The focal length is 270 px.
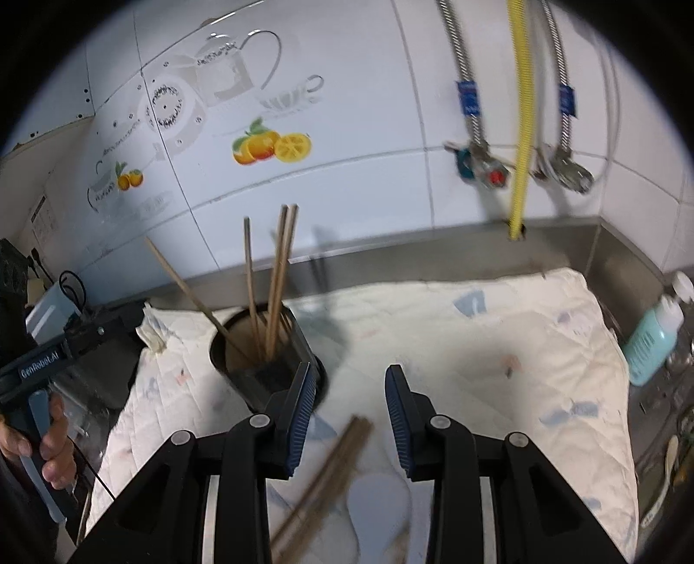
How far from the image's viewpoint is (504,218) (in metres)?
0.318

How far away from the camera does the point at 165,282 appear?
0.410 m

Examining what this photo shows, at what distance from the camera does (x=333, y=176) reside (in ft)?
0.980

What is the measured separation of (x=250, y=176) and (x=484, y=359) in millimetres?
371

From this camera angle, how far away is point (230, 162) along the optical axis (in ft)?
0.927

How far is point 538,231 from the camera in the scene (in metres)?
0.301

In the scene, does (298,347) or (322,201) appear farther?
(322,201)

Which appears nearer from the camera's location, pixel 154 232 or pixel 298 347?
pixel 298 347

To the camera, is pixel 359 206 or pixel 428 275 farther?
pixel 428 275

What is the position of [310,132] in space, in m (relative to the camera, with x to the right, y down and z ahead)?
(-0.044, -0.193, 0.263)

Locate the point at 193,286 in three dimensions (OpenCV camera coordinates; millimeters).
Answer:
(-251, -20, 380)

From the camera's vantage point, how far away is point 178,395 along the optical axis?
347mm

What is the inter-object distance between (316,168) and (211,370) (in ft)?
1.106

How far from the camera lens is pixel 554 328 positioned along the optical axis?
279 millimetres

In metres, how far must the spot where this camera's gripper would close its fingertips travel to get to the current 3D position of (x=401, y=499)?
0.172

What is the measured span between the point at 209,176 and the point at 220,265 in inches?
5.75

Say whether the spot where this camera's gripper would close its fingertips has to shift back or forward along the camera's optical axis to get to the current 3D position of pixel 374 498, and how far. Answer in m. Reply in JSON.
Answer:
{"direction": "forward", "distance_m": 0.073}

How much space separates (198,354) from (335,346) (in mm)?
250

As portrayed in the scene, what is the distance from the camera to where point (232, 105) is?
233 mm

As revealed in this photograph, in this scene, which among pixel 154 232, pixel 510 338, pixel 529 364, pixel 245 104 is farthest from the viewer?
pixel 154 232

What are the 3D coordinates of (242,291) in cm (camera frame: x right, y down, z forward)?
(-16.1, -1.1, 38.5)

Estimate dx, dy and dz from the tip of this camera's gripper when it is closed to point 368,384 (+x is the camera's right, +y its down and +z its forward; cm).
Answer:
(2.3, 6.6, 18.1)

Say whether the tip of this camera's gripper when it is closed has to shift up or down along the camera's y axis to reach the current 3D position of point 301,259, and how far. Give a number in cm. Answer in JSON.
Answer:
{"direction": "up", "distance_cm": 8.9}

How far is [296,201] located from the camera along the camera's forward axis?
1.054 feet

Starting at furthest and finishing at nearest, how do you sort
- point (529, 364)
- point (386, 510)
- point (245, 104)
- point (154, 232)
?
point (154, 232), point (529, 364), point (245, 104), point (386, 510)

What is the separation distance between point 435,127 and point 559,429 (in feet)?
1.204

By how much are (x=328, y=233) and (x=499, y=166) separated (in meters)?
0.230
